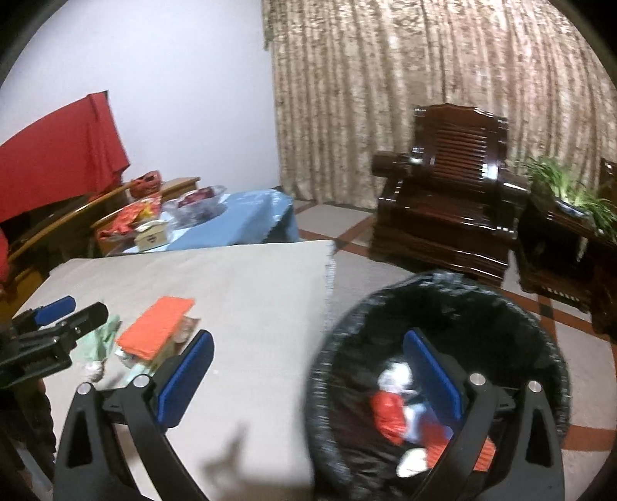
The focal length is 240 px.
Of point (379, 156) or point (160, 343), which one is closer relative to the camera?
point (160, 343)

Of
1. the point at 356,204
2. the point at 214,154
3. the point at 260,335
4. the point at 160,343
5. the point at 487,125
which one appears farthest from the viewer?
the point at 356,204

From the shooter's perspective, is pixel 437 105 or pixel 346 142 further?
pixel 346 142

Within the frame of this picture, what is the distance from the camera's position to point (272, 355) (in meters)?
0.294

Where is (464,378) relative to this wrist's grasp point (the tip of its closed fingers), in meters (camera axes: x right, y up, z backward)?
(0.055, -0.005, 0.065)

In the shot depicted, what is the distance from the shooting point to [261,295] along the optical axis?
0.407 meters

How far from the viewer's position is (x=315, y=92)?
6.120 ft

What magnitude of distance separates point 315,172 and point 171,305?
7.440 feet

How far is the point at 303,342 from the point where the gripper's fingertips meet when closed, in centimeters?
19.4

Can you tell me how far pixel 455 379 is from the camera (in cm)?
6.5

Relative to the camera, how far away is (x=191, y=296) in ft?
1.371

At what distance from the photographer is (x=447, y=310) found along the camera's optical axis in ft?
0.997

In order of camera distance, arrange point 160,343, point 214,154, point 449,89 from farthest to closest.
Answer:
point 214,154 > point 449,89 > point 160,343

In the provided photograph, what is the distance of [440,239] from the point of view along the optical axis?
1.053 m

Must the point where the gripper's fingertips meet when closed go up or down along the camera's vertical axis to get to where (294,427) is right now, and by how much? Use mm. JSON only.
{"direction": "down", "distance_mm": 137}

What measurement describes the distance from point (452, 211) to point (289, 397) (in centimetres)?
122.3

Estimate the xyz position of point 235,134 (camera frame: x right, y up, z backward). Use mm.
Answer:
(-706, 1250, -1996)

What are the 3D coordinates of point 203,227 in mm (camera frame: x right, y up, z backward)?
(-352, 119, -741)

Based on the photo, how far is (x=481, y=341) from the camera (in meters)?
0.271

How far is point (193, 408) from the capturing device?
0.222m

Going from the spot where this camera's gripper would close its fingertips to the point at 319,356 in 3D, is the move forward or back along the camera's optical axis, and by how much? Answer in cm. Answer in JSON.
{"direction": "forward", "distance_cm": 12.7}

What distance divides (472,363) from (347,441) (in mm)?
230

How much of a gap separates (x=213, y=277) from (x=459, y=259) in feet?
3.572

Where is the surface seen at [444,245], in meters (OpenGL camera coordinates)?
(0.683, 0.088, -1.054)

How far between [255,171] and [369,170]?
1172mm

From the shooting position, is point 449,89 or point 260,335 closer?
point 260,335

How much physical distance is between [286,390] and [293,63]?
2.723m
